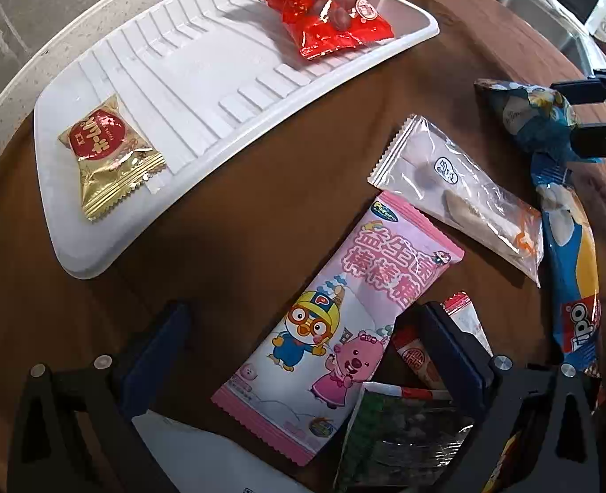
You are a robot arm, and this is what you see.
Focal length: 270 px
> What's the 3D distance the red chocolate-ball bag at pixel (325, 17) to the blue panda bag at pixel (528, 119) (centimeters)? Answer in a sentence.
The actual distance between the red chocolate-ball bag at pixel (325, 17) and the blue panda bag at pixel (528, 119) is close to 14.1 centimetres.
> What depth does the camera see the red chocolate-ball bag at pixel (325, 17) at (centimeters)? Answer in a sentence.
In camera coordinates, the red chocolate-ball bag at pixel (325, 17) has a depth of 12.2 centimetres.
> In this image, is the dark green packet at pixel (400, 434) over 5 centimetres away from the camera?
Yes.
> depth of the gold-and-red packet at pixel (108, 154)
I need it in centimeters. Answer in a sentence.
Looking through the camera, the gold-and-red packet at pixel (108, 154) is about 10.8 centimetres away.
